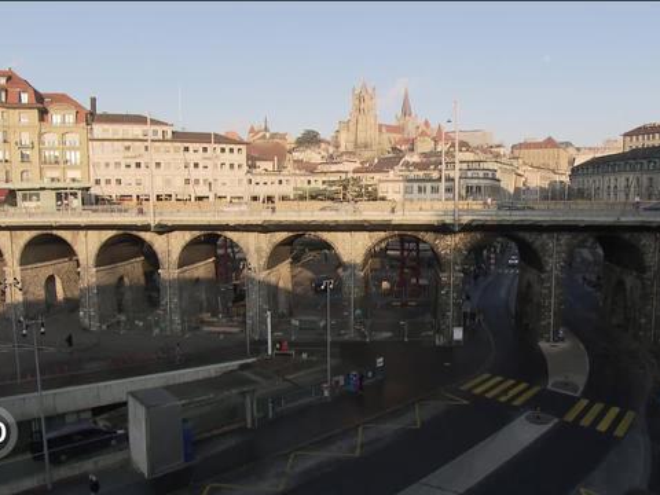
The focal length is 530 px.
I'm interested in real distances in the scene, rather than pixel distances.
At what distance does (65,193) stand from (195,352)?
38.0m

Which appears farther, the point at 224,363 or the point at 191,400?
the point at 224,363

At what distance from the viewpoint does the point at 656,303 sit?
44.2 metres

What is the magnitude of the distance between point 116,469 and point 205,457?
14.9 feet

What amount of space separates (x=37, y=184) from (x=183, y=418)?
4675 centimetres

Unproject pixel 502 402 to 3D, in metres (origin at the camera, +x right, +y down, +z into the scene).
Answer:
(11.25, 10.11, 34.75)

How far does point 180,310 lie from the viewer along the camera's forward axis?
5152cm

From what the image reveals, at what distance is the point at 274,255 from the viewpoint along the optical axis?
50.2 meters

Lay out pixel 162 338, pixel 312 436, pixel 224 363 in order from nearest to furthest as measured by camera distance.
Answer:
pixel 312 436 → pixel 224 363 → pixel 162 338

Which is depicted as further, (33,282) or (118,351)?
(33,282)

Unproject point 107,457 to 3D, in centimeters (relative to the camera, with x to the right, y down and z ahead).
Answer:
(-1162, 1097, 2743)

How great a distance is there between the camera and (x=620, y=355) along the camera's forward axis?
4418 centimetres

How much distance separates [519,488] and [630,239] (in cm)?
2786

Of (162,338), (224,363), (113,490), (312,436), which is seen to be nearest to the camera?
(113,490)

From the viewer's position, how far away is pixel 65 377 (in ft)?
120

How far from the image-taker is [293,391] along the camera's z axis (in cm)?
3480

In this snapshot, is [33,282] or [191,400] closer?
[191,400]

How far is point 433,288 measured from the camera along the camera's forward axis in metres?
63.6

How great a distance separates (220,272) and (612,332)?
138 ft

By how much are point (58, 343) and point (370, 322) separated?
2934 centimetres

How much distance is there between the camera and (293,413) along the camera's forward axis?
110 ft

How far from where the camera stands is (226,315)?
58.8 meters

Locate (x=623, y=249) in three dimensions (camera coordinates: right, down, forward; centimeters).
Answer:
(2657, 19, 4841)
